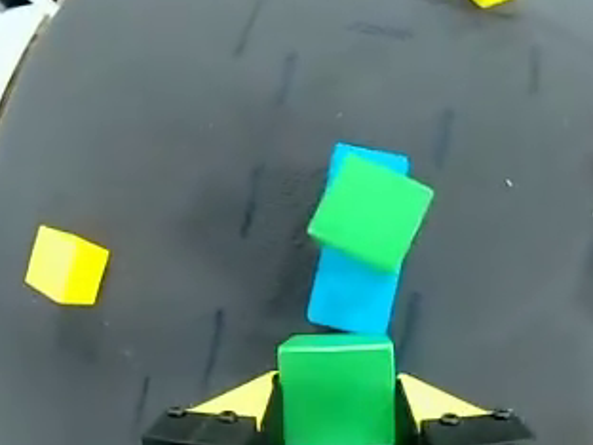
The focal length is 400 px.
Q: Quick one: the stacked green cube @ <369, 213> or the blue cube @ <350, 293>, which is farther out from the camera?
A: the blue cube
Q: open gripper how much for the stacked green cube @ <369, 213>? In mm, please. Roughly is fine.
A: around 30 mm
